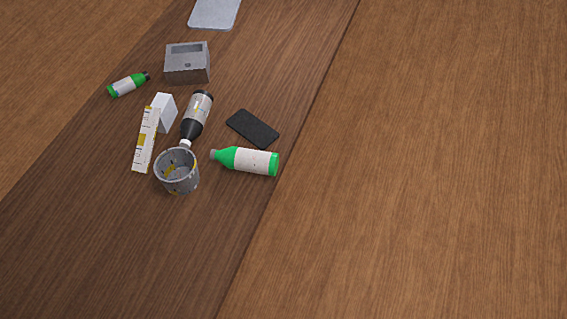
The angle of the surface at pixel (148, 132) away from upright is 61°.
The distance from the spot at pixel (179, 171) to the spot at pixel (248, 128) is 22.6cm.
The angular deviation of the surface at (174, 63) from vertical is 90°.
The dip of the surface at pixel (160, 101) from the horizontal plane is 0°.
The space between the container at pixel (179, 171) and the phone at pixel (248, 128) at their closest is 15.9cm.
